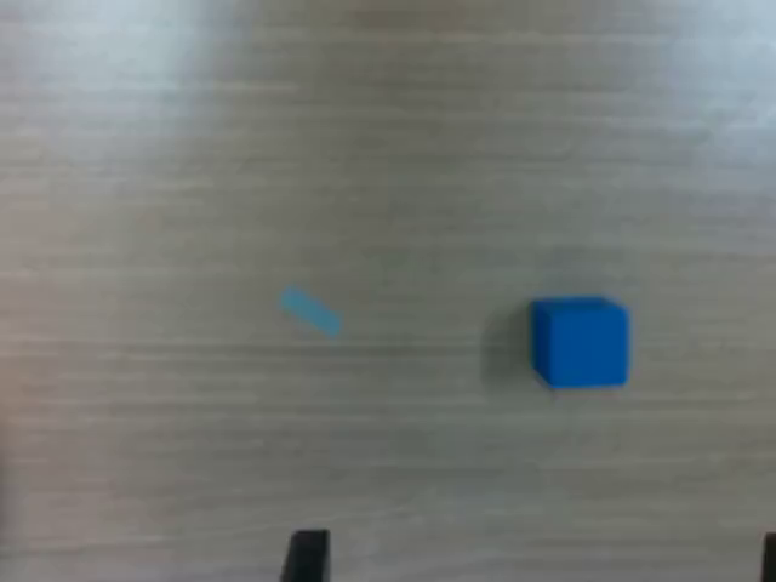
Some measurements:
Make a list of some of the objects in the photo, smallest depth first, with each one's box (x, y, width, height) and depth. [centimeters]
1. blue cube: [531, 297, 98, 91], 24.0 cm
2. light blue strip: [280, 286, 61, 51], 25.7 cm

